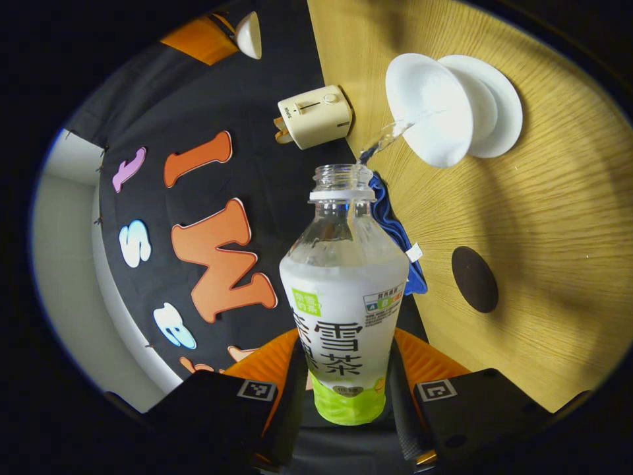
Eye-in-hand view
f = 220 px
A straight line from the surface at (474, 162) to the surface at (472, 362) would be 38.1 cm long.
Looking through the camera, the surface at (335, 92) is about 36.6 cm away.
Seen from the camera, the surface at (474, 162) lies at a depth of 13.3 cm.
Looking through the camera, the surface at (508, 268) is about 12.8 cm away.
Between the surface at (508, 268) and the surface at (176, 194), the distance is 85.7 cm.
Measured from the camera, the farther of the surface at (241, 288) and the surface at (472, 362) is the surface at (241, 288).
